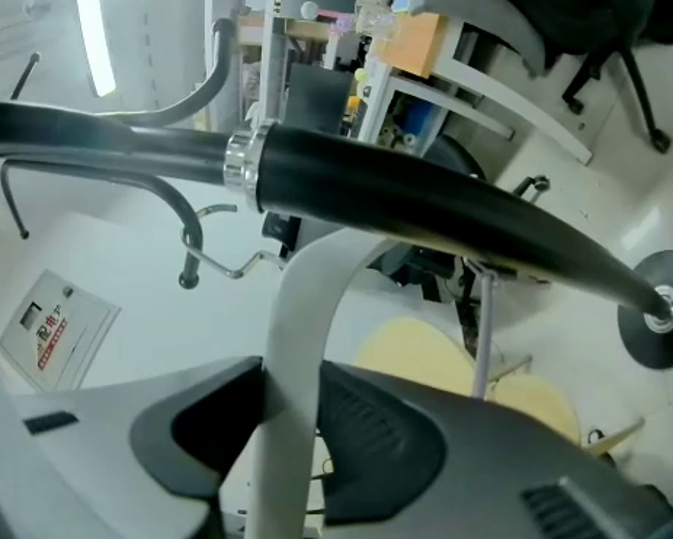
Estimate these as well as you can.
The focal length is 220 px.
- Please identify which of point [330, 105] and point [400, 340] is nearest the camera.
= point [400, 340]
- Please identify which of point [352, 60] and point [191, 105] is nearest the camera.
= point [191, 105]
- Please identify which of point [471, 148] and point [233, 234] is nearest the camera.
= point [233, 234]
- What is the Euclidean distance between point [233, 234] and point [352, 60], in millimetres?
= 1822
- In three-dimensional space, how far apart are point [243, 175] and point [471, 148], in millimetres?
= 1695
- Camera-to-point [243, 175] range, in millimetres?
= 98
